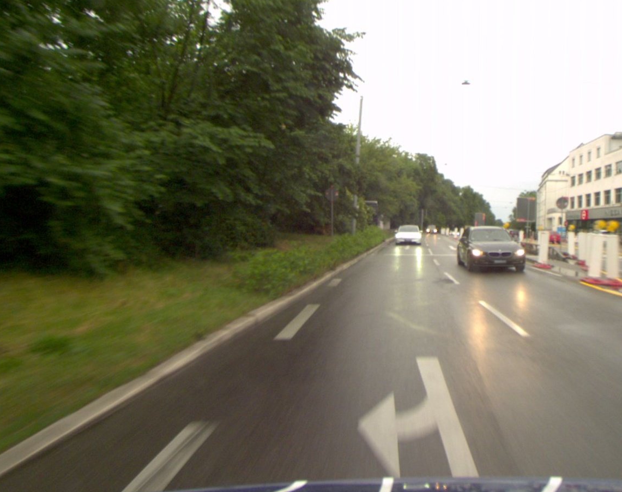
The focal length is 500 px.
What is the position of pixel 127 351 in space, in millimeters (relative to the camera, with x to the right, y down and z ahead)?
(-2036, 1204, 6197)

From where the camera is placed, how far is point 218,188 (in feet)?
40.3

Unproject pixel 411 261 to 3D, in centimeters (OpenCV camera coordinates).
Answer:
(420, 63, 1966)

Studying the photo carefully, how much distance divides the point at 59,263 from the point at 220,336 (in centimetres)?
360

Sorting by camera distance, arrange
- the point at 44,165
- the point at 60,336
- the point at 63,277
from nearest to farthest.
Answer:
the point at 60,336
the point at 44,165
the point at 63,277

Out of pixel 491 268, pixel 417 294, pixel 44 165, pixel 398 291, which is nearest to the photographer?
pixel 44 165

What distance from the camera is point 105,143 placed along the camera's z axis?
345 inches

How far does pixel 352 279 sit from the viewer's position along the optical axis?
14930 mm

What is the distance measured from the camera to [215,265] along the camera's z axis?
1492cm

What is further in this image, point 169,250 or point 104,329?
point 169,250

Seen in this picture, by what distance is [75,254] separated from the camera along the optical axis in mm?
8928

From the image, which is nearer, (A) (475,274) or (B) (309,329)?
(B) (309,329)

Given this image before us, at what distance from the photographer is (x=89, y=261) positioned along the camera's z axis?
9.20 metres

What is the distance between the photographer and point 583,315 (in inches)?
304

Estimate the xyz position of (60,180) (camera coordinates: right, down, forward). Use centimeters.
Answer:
(-369, -100, 823)

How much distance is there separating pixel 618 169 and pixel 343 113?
64315mm

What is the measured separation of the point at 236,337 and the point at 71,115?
4690mm

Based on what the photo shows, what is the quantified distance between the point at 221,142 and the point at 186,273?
3.68 m

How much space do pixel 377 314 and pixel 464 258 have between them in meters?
8.28

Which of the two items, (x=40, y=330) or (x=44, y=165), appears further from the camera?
(x=44, y=165)

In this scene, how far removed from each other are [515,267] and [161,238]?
1089cm

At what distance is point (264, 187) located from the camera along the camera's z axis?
1493 cm

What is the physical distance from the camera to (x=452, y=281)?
13.0 metres
